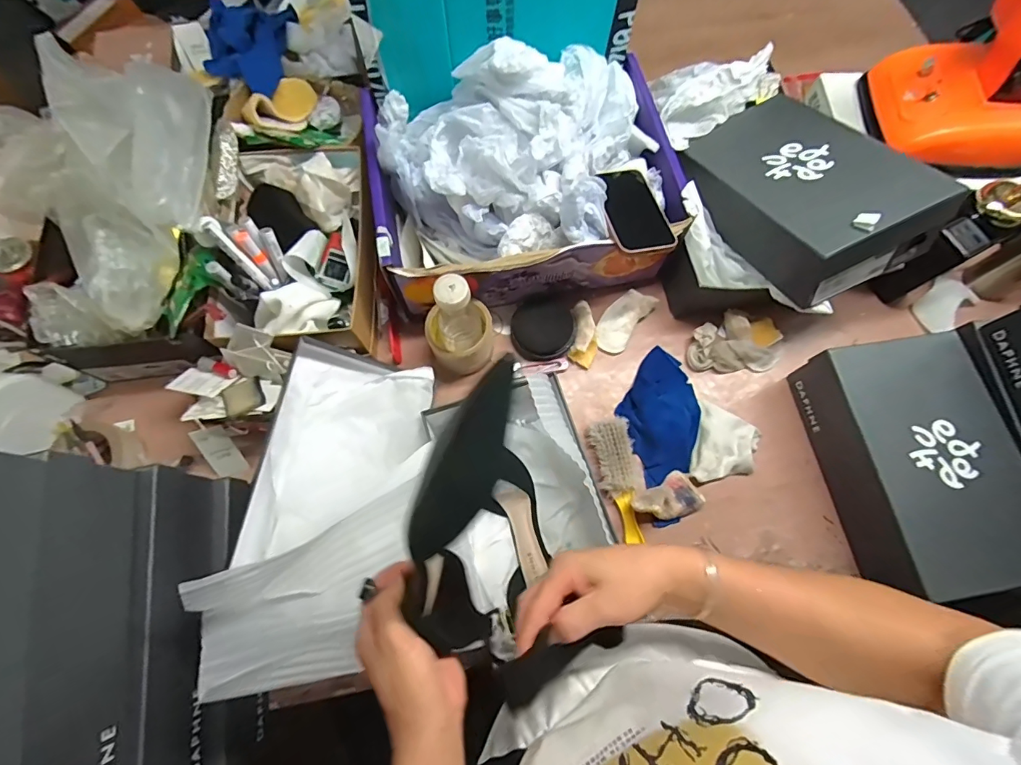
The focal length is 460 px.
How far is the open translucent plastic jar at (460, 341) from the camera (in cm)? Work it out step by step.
Opposite edges: (472, 298), (472, 373)
Actual span ≈ 10.6 cm
Span in the image = 373 − 298 = 75 px
Distance from the camera = focal length × actual span ÷ span in the image = 460 × 10.6 ÷ 75 = 65.0 cm
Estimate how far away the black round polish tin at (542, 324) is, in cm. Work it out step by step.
Opposite edges: (510, 327), (575, 327)
Actual span ≈ 9.7 cm
Span in the image = 575 − 510 = 65 px
Distance from the camera = focal length × actual span ÷ span in the image = 460 × 9.7 ÷ 65 = 68.6 cm
